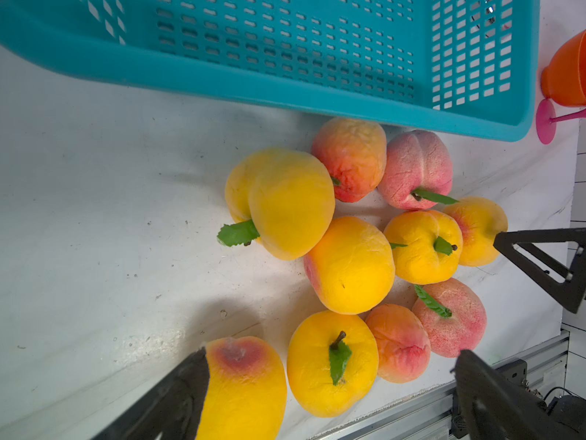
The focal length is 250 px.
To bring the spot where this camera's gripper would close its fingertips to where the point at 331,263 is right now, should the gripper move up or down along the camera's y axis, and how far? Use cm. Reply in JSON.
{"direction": "up", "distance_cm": 2.1}

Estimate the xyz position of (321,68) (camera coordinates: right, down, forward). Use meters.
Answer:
(0.029, -0.136, 0.234)

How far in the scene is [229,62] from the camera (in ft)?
0.68

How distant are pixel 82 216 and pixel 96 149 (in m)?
0.04

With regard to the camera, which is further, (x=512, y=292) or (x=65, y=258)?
(x=512, y=292)

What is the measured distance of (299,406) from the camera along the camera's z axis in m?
0.25

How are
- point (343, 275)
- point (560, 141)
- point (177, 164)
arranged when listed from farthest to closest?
point (560, 141) > point (177, 164) > point (343, 275)

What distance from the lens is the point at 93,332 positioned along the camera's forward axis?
0.19 m

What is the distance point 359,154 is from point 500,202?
1.093 ft

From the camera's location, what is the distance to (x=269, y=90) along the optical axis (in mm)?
118

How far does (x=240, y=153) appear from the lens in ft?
0.71

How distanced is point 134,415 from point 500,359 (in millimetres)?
535

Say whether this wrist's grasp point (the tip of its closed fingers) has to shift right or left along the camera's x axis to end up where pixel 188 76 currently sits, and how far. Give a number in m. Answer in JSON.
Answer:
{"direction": "left", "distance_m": 0.054}

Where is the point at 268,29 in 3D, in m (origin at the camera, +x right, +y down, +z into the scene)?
(-0.020, -0.154, 0.218)

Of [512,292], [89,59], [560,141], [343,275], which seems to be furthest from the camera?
[560,141]

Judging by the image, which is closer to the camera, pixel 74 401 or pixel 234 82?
pixel 234 82

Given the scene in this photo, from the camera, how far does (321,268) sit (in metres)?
0.18

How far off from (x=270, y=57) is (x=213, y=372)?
9.12 inches

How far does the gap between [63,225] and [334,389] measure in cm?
21.1

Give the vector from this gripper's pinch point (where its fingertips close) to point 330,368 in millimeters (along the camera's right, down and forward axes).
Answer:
(15, 49, 80)

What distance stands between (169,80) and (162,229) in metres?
0.12

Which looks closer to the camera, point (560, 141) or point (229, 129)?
point (229, 129)

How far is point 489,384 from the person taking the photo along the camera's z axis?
6.6 centimetres

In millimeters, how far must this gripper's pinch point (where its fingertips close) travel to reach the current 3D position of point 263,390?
99

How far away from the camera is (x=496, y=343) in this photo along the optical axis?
14.73 inches

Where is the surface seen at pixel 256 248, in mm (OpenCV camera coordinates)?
(-31, 23, 226)

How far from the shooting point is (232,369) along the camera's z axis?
0.17m
